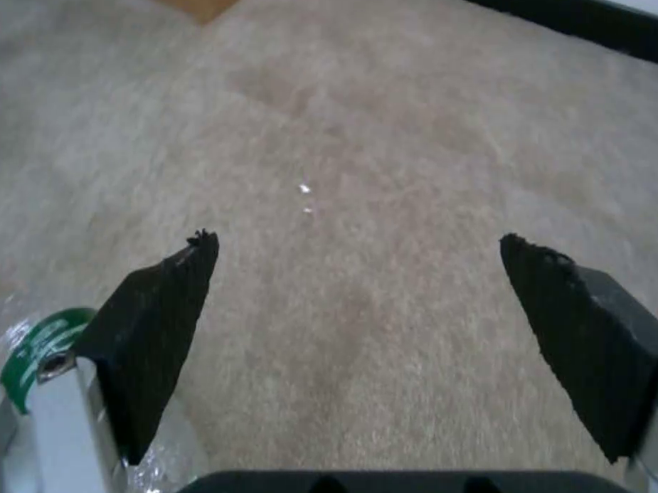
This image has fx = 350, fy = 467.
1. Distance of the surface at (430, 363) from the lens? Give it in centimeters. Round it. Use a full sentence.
From where the picture was taken, the surface at (430, 363) is about 28 centimeters away.
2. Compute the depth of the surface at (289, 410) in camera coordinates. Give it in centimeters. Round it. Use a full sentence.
The surface at (289, 410) sits 25 centimeters from the camera.
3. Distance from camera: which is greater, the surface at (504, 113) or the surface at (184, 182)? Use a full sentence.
Comparing the surface at (504, 113) with the surface at (184, 182), the object at greater depth is the surface at (504, 113).
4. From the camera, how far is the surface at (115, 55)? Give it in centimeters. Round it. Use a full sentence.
The camera sees the surface at (115, 55) at a depth of 46 centimeters.
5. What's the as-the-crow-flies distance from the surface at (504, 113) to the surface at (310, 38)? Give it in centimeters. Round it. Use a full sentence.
The surface at (504, 113) and the surface at (310, 38) sit about 29 centimeters from each other.
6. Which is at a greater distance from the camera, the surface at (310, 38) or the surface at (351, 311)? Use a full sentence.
From the camera's viewpoint, the farther of the surface at (310, 38) and the surface at (351, 311) is the surface at (310, 38).
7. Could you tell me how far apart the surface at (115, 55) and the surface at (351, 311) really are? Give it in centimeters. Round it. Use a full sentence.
The distance from the surface at (115, 55) to the surface at (351, 311) is 41 centimeters.
